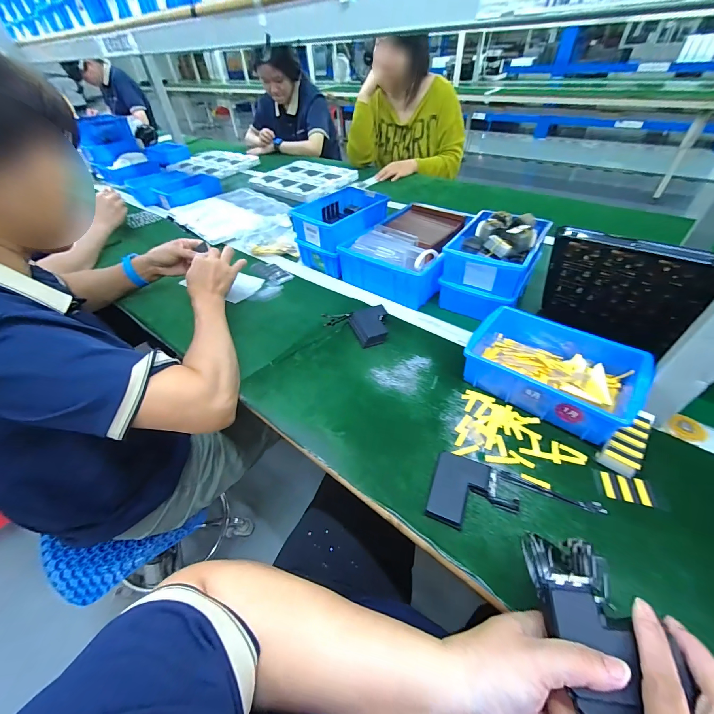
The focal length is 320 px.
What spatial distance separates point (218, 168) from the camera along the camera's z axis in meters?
1.402

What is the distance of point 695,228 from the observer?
0.623 meters

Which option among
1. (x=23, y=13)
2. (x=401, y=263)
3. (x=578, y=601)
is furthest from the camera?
(x=23, y=13)

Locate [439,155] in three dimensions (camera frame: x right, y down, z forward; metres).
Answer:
(0.335, -0.823, 1.286)

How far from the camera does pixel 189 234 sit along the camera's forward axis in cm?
95.6

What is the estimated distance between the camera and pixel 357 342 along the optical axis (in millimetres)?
550

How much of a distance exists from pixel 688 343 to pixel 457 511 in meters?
0.308

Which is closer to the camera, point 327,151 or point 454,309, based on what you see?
point 454,309

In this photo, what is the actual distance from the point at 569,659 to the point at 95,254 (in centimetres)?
113.1

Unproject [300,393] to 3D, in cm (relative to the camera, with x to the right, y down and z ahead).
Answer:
(-8.4, 5.5, 46.9)

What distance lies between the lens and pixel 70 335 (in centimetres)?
34.5

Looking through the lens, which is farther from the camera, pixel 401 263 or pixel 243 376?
pixel 401 263

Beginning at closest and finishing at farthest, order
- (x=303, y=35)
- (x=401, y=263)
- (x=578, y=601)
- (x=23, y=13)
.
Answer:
(x=578, y=601) < (x=303, y=35) < (x=401, y=263) < (x=23, y=13)

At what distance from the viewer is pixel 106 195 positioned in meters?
0.878

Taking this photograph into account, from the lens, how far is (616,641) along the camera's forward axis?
210mm

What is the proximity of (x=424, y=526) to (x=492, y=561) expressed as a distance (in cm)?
7.0

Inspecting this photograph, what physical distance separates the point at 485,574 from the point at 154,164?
1.919 m

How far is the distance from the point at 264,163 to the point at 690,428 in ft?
5.666

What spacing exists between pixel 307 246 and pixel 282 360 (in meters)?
0.324

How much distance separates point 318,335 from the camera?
57.5cm

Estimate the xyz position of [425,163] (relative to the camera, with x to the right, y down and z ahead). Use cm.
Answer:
(27.5, -77.5, 126.3)

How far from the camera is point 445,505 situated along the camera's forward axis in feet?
1.109
